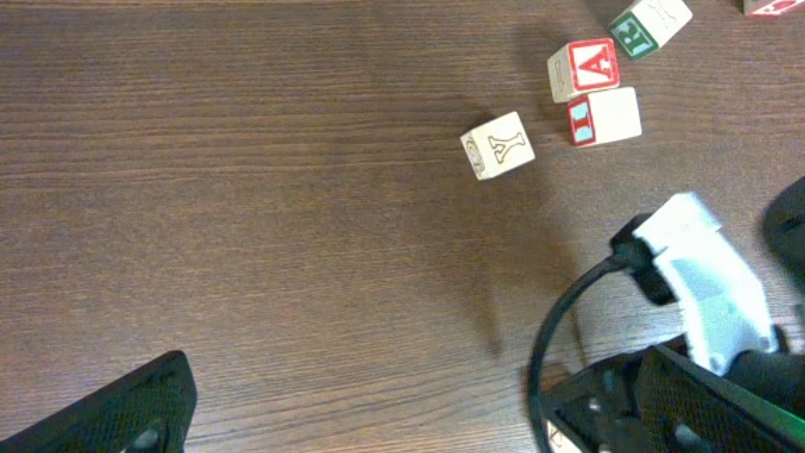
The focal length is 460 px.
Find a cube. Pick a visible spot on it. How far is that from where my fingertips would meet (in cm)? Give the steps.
Where the fingertips would meet: at (414, 374), depth ≈ 9.5 cm
Cube: at (646, 25), depth ≈ 27.7 cm
Ahead = object depth − fingertip depth = 27.7 − 9.5 = 18.2 cm
Right of the fingertips ≈ 14.1 cm
Down from the fingertips ≈ -14.9 cm
Total distance = √(ahead² + right² + down²) = √(18.2² + 14.1² + (-14.9)²) = 27.4 cm
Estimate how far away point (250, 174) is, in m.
0.279
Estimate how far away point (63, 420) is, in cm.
6.5
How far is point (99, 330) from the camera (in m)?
0.269
